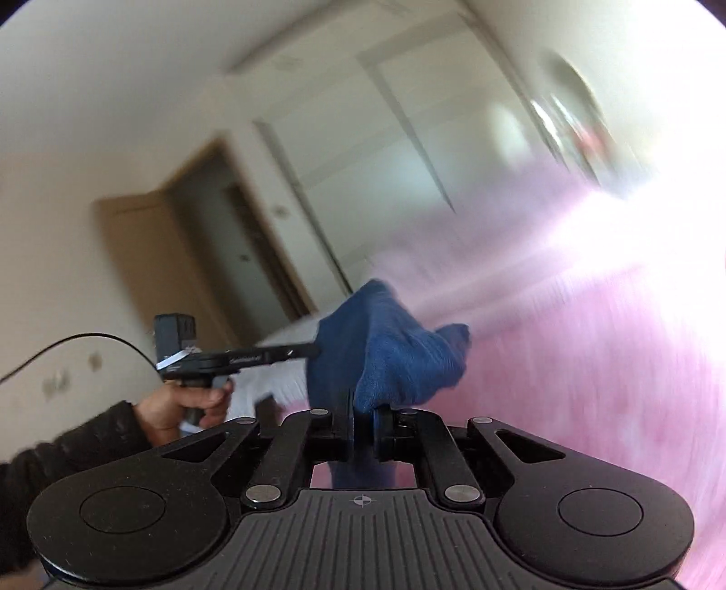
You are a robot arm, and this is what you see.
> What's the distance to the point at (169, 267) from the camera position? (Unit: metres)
2.153
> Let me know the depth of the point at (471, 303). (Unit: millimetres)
662
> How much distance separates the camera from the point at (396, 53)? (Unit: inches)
60.9
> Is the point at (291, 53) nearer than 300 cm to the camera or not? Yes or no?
yes
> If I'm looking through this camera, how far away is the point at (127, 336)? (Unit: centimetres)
179.4
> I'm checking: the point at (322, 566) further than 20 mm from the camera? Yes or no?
yes
